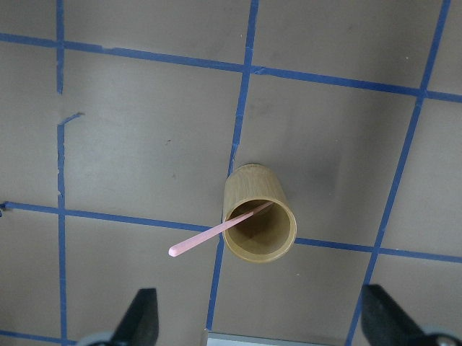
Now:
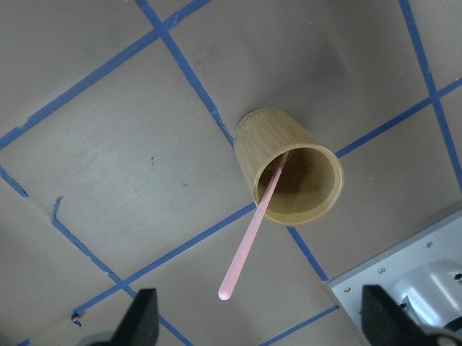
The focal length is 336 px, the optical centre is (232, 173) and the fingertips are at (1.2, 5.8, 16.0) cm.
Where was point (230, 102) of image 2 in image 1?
[249, 147]
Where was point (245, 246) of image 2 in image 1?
[198, 238]
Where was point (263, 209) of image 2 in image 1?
[227, 226]
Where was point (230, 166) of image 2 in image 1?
[214, 189]
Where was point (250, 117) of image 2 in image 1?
[255, 166]
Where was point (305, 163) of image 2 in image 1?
[267, 224]
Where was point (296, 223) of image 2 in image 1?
[238, 254]
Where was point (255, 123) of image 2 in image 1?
[257, 172]
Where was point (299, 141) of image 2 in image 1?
[282, 202]
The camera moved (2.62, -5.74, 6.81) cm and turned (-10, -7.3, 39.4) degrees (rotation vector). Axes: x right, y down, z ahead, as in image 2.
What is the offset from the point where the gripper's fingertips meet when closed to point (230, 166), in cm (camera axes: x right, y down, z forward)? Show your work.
Match in image 1: (214, 189)
Lens distortion: small
Without the rotation = (214, 189) rotated by (10, 7.3, -39.4) degrees = (248, 128)
Disparity in y = 128 - 166 = -38 px
Pixels from centre = 128 - 173 = -45 px
Depth = (focal length * move down - pixels from centre * move ahead) / disparity = (336 * (-5.74) - (-45) * 6.81) / (-38) = (-1928.64 - (-306.45)) / (-38) = -1622.19 / (-38) = 42.7 cm
Right of the camera = (x - centre x) * depth / focal length = (230 - 232) * 42.7 / 336 = -0.3 cm
Down from the camera = (y - centre y) * depth / focal length = (166 - 173) * 42.7 / 336 = -0.9 cm
From the fingertips = (right, down, depth) - fingertips = (-0.3, -0.9, 42.7) - (1.2, 5.8, 16.0) = (-1.5, -6.7, 26.7) cm
Between the fingers? no
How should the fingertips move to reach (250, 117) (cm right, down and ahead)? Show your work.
Match in image 1: (255, 166)
Lens distortion: small
Without the rotation = (255, 166) rotated by (10, 7.3, -39.4) degrees = (266, 82)
Disparity in y = 82 - 117 = -35 px
Pixels from centre = 82 - 173 = -91 px
Depth = (focal length * move down - pixels from centre * move ahead) / disparity = (336 * (-5.74) - (-91) * 6.81) / (-35) = (-1928.64 - (-619.71)) / (-35) = -1308.93 / (-35) = 37.4 cm
Right of the camera = (x - centre x) * depth / focal length = (250 - 232) * 37.4 / 336 = 2.0 cm
Down from the camera = (y - centre y) * depth / focal length = (117 - 173) * 37.4 / 336 = -6.2 cm
From the fingertips = (right, down, depth) - fingertips = (2.0, -6.2, 37.4) - (1.2, 5.8, 16.0) = (0.8, -12.0, 21.4) cm
Between the fingers? no
